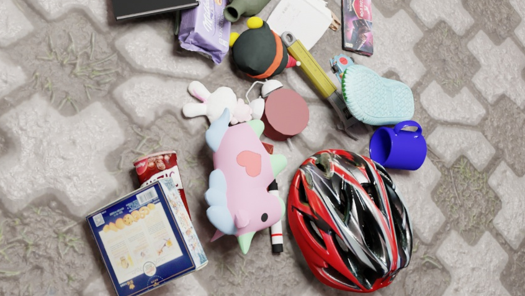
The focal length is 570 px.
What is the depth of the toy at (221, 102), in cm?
103.3
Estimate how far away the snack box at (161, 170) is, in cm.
92.6
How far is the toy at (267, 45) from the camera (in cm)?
108.3
